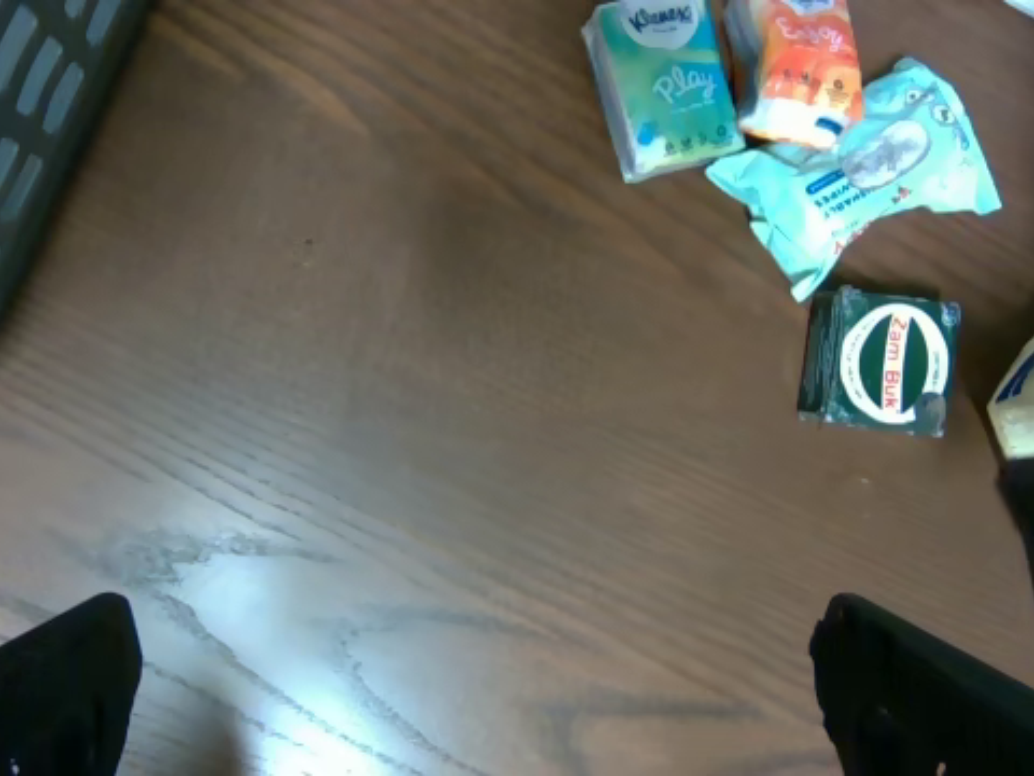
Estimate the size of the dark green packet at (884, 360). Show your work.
True span ~ 6.6 cm
Edges: (806, 350), (952, 370)
Span in pixels = sqrt((952 - 806)**2 + (370 - 350)**2) = 147 px
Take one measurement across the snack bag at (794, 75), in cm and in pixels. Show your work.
True span ~ 4.8 cm
Edges: (739, 75), (860, 75)
Span in pixels = 860 - 739 = 121 px
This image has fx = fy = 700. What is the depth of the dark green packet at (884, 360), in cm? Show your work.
Depth = focal length * true span / span in pixels = 700 * 6.6 / 147 = 31.4 cm
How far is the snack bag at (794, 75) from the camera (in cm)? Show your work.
Depth = focal length * true span / span in pixels = 700 * 4.8 / 121 = 27.8 cm
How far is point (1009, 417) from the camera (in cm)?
33.8
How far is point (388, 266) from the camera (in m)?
0.317
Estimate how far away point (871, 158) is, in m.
0.306
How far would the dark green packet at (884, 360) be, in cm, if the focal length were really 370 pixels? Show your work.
Depth = focal length * true span / span in pixels = 370 * 6.6 / 147 = 16.6 cm
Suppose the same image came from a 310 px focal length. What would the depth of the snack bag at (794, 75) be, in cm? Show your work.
Depth = focal length * true span / span in pixels = 310 * 4.8 / 121 = 12.3 cm
